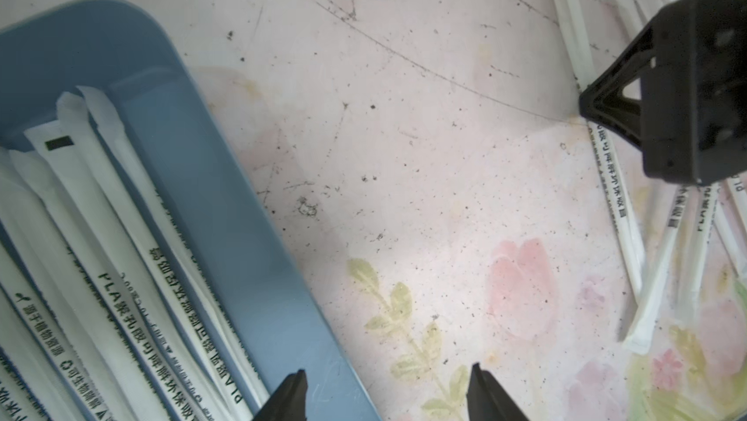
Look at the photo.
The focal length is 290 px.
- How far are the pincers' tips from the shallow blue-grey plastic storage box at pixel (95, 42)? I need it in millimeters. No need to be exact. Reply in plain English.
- Something like 189 mm.
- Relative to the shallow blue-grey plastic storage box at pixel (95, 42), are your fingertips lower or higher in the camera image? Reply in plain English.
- The fingertips are lower in the camera image.
